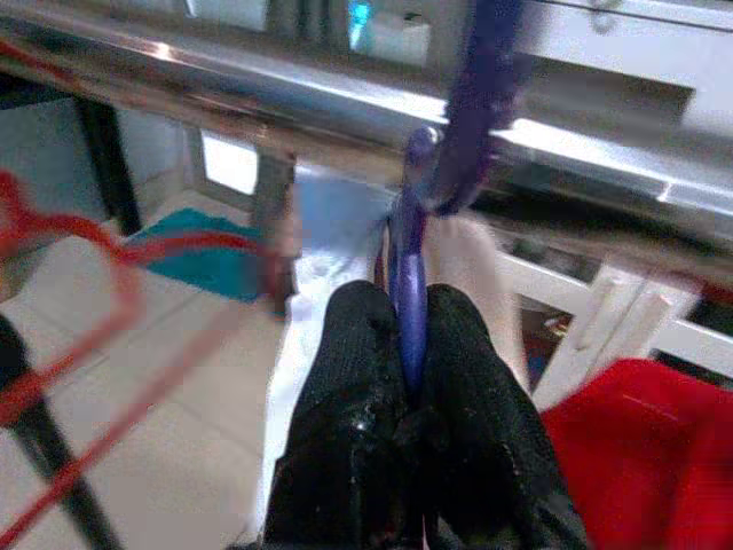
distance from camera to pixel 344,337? It's roughly 2.8 inches from the lens.
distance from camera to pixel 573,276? It's roughly 28.2 inches from the lens.
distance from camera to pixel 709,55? It's roughly 20.7 inches from the lens.
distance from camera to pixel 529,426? It's roughly 2.4 inches from the lens.
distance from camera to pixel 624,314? It's roughly 27.4 inches from the lens.
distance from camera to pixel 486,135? It's roughly 3.0 inches from the lens.
